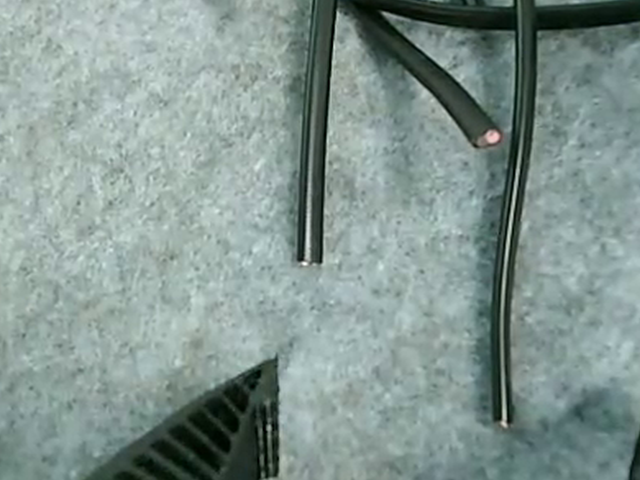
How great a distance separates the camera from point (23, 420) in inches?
6.18

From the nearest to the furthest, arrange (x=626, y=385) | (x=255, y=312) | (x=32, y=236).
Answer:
(x=626, y=385)
(x=255, y=312)
(x=32, y=236)

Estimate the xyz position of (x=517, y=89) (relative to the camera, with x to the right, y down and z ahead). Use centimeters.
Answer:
(3.8, -2.9, 14.4)

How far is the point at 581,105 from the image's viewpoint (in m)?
0.14

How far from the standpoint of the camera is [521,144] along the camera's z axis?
0.463ft

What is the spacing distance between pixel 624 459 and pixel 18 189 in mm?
143

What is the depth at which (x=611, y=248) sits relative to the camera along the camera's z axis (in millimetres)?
133

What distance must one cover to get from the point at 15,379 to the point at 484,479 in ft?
0.33

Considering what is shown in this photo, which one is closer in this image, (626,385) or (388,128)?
(626,385)

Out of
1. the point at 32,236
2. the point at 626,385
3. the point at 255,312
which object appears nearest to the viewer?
the point at 626,385

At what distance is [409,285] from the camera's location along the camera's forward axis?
0.463ft

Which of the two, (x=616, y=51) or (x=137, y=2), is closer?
(x=616, y=51)

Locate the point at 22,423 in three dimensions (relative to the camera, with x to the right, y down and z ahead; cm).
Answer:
(-6.4, 3.9, 15.7)

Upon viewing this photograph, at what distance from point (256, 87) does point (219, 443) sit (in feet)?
0.28

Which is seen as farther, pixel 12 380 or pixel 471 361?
pixel 12 380

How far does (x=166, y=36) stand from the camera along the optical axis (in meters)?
0.18

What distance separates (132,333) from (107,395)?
14 millimetres

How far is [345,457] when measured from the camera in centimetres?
13.5

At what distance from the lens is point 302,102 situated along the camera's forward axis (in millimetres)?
156

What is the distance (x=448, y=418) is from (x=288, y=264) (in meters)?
0.04

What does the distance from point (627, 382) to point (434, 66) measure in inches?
2.70

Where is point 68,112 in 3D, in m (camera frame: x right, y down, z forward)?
(-0.061, -0.031, 0.180)

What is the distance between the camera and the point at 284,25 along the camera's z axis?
0.17 m
